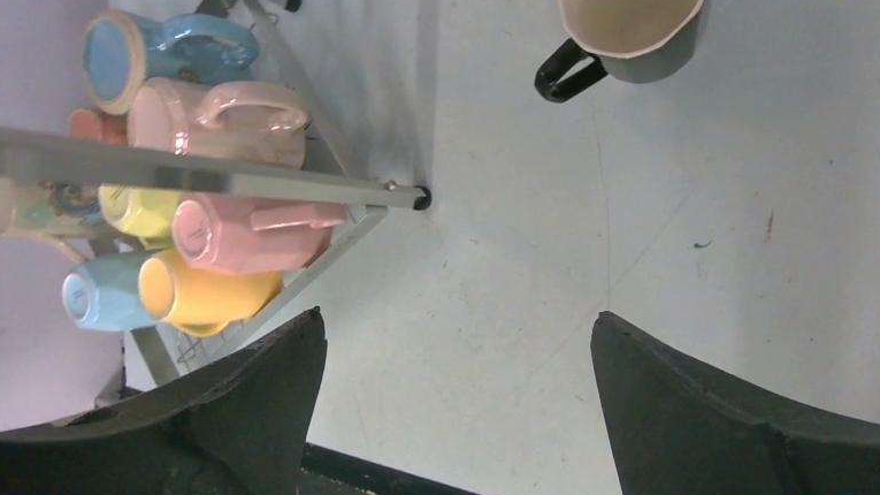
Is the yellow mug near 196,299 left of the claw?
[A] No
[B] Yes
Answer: B
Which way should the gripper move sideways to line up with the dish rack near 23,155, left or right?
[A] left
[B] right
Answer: A
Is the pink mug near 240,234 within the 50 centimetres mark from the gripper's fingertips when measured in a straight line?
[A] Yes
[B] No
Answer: A
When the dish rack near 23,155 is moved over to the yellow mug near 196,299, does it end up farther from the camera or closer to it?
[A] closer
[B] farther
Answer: B
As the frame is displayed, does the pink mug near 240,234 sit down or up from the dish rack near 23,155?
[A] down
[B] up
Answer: A
